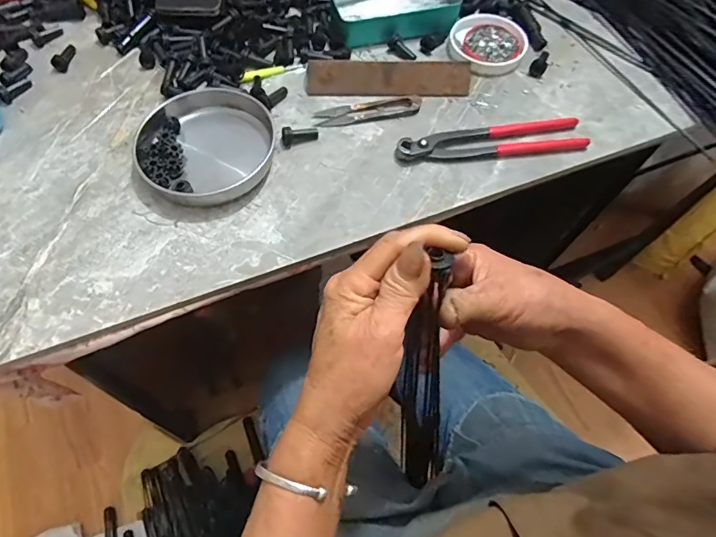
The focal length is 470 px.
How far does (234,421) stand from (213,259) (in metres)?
0.757

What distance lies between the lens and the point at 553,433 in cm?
55.6

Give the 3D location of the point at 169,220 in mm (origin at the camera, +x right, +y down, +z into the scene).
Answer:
(-185, -47, 443)

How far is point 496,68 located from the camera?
1.887 feet

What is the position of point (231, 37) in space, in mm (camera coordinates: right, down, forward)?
(-153, -276, 551)

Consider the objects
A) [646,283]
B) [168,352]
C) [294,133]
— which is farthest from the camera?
[646,283]

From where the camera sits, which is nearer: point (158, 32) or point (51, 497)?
point (158, 32)

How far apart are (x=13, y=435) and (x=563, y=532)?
1.198 m

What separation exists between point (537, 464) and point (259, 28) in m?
0.584

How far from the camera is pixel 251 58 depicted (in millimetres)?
547

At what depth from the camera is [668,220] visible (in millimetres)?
1253

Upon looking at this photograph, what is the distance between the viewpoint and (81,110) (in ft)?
1.653

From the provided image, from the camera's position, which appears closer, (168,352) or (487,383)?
(487,383)

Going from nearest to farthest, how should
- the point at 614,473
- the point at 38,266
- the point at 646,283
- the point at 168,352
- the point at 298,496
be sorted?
the point at 298,496
the point at 614,473
the point at 38,266
the point at 168,352
the point at 646,283

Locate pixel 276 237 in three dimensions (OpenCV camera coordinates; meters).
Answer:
(-0.079, -0.029, 0.443)

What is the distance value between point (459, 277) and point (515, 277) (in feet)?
0.122

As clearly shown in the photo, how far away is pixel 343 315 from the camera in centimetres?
27.1

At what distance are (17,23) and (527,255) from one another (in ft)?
3.141

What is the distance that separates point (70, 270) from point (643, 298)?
5.082ft

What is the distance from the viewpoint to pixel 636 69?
1.980 ft

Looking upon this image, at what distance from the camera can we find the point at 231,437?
1.106m

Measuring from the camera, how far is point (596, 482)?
1.111 feet

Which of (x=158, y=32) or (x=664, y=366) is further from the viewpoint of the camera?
(x=158, y=32)
